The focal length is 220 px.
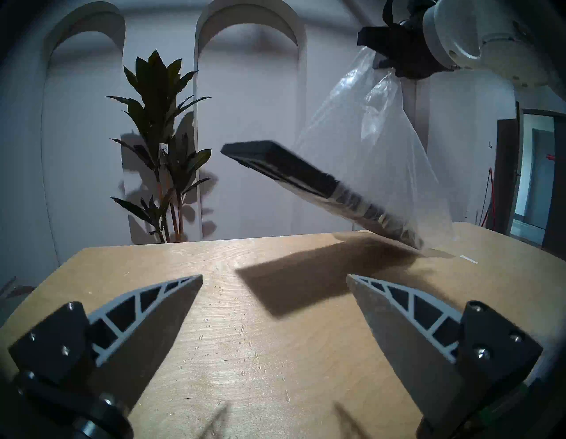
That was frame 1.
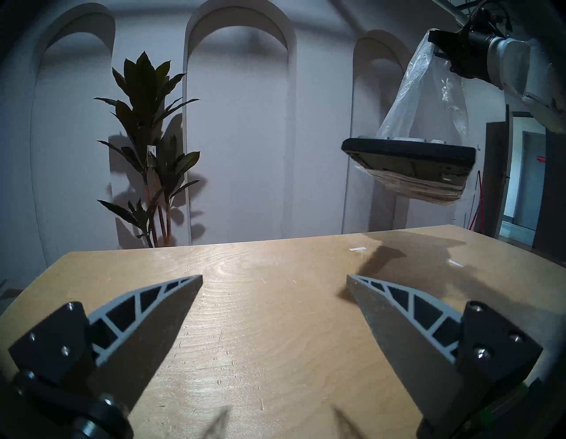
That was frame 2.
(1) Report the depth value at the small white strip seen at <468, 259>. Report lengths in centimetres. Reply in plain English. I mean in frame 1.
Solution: The small white strip seen at <468, 259> sits about 41.6 centimeters away.
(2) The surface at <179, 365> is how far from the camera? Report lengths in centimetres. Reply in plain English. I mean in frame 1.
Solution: It's roughly 18.9 centimeters from the lens.
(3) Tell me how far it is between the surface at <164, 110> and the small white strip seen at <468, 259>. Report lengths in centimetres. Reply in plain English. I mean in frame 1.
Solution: Best guess: 149.8 centimeters.
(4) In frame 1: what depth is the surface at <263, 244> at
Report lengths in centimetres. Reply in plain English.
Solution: Around 49.2 centimeters.
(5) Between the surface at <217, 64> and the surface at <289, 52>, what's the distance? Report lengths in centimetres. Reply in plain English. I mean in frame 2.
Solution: Roughly 58.2 centimeters.
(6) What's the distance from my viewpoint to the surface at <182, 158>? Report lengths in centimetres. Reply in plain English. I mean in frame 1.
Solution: Looks like 136.6 centimeters.
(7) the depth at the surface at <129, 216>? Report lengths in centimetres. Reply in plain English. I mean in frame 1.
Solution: The surface at <129, 216> sits about 144.6 centimeters away.
